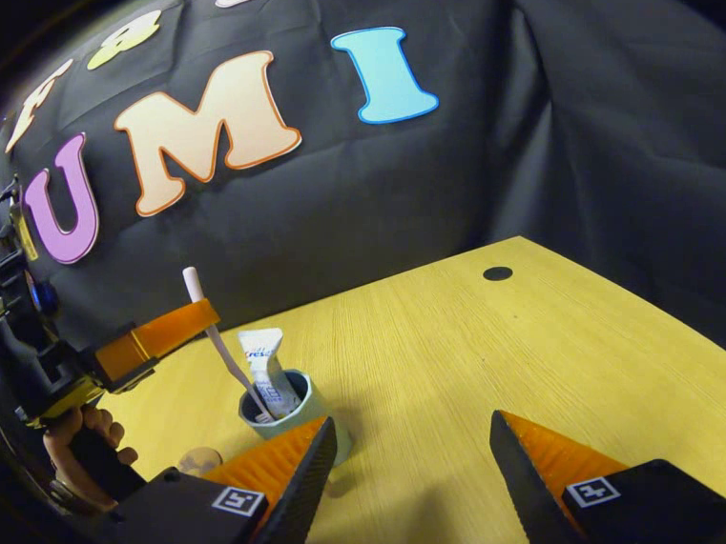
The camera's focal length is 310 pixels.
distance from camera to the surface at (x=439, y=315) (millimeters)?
469 millimeters.
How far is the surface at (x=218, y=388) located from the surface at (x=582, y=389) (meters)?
0.510 meters.
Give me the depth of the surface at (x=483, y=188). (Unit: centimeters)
69.2 centimeters.
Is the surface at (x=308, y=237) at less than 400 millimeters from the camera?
No.
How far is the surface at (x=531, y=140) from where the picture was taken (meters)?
0.670 meters.
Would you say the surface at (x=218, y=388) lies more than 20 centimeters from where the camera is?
Yes.
